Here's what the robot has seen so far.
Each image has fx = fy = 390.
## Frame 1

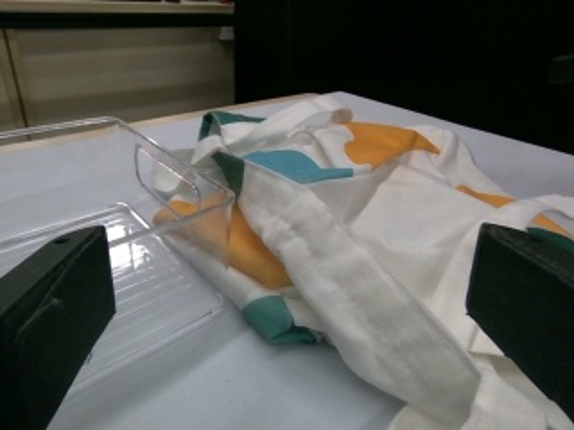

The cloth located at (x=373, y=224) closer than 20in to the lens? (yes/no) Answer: Yes
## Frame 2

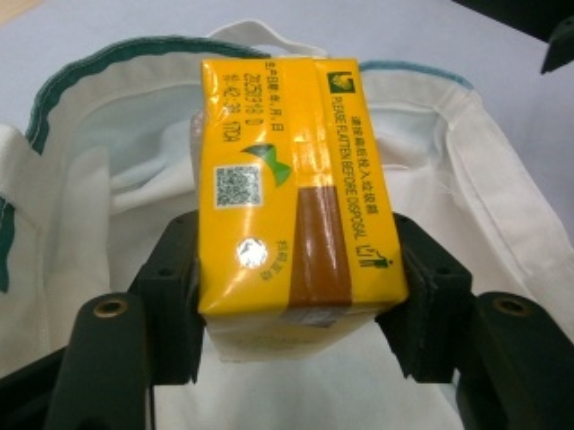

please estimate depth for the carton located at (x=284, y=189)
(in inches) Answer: 3.1
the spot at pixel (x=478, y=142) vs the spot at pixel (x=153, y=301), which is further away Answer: spot at pixel (x=478, y=142)
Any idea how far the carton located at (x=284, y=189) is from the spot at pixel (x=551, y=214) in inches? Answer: 6.6
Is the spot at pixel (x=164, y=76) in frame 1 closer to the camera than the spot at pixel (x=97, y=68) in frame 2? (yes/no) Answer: No
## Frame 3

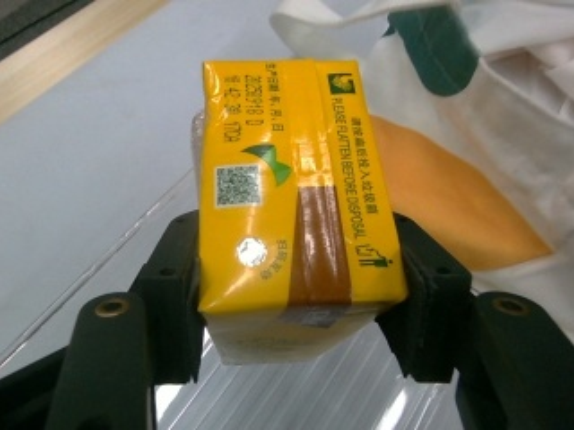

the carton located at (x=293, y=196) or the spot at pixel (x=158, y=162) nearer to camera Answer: carton located at (x=293, y=196)
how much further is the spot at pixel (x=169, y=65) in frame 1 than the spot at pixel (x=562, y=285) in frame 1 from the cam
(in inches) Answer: 65.2
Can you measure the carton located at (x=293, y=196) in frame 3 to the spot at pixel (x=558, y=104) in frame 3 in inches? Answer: 12.8
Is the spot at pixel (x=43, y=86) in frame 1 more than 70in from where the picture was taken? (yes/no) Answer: No
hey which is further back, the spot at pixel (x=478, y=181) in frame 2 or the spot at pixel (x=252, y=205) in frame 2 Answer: spot at pixel (x=478, y=181) in frame 2
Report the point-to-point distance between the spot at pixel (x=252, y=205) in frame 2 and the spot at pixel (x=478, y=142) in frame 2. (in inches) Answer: 7.3
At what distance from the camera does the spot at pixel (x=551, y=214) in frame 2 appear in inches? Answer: 7.5
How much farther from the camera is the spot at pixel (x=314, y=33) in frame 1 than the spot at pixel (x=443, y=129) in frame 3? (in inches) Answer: 42.2
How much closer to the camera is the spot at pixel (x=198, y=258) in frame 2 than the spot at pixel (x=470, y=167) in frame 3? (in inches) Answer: 6.0
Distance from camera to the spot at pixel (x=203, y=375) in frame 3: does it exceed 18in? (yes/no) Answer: No
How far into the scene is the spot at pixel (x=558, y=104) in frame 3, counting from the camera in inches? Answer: 12.5
